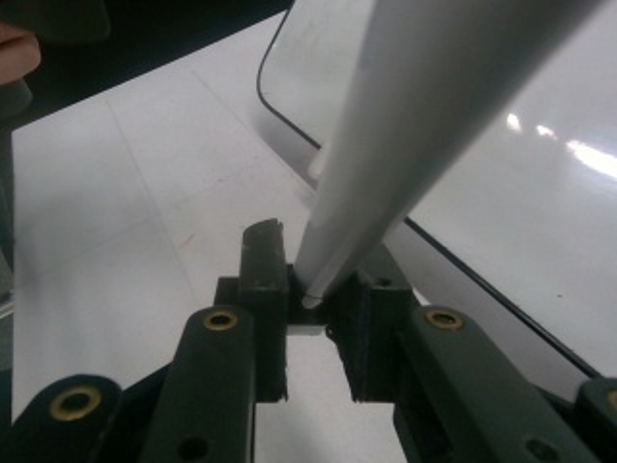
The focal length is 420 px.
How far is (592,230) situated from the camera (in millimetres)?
145

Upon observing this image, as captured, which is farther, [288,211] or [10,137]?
[10,137]

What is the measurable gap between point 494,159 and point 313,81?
132 mm

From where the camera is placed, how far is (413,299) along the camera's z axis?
8.1 centimetres

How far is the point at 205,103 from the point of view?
0.383 meters

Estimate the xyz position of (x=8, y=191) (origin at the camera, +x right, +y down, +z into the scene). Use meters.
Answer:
(-0.269, -0.036, 0.350)

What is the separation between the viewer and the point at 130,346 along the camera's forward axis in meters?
0.217

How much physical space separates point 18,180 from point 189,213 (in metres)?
0.203

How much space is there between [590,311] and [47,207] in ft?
1.164

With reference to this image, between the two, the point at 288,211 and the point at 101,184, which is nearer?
the point at 288,211

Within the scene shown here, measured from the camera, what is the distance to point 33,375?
0.216 meters

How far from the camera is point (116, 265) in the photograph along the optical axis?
0.857 feet

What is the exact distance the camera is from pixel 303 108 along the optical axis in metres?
0.265

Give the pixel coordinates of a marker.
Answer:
(402, 136)

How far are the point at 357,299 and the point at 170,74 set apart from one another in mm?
435

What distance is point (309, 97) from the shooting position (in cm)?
26.2

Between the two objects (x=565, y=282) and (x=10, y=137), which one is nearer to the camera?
(x=565, y=282)

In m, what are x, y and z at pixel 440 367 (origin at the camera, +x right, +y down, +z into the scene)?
(0.020, 0.020, 0.064)
